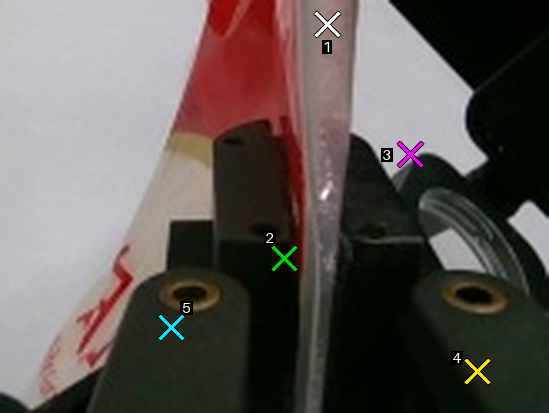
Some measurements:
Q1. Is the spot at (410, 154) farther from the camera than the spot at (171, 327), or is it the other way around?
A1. That would be the spot at (410, 154).

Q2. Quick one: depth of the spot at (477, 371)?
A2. 6.5 centimetres from the camera.

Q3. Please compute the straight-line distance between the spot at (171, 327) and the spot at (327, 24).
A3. Best guess: 4.3 centimetres.

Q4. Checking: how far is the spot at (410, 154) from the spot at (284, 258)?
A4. ~37.2 centimetres

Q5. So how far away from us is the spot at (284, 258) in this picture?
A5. The camera is 8.4 centimetres from the spot at (284, 258).

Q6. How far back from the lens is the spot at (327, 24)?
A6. 9.0 centimetres, roughly.

